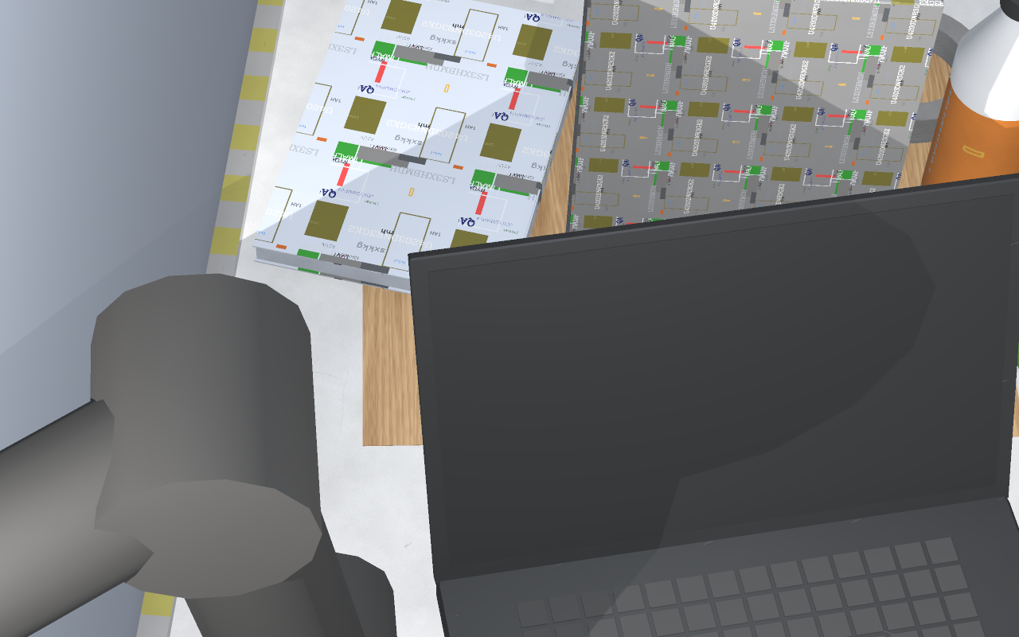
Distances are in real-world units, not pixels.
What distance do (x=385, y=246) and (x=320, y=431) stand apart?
13.7cm

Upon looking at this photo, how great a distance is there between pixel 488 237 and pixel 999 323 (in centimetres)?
34.1

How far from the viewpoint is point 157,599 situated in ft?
7.888

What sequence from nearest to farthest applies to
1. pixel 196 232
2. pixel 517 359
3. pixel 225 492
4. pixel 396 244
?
pixel 225 492 → pixel 517 359 → pixel 396 244 → pixel 196 232

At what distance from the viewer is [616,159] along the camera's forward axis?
1.410 m

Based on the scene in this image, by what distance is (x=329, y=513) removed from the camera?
4.707ft

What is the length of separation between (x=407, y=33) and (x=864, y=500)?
46.8 cm

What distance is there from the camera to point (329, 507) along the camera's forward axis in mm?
1437

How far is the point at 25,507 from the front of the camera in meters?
0.945

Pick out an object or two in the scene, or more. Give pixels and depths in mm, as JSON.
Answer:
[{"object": "book", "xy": [421, 137], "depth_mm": 1588}]

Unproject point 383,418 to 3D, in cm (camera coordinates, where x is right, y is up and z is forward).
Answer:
(-7.8, -6.2, 147.5)

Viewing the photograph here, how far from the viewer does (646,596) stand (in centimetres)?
139.4

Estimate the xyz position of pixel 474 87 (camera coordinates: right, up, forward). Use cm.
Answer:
(-2.4, 15.6, 161.6)

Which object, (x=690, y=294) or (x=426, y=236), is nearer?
(x=690, y=294)

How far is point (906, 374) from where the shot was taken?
4.543 ft

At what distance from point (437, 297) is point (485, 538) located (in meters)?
0.164

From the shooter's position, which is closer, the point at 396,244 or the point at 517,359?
the point at 517,359

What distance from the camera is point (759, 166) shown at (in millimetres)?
1411
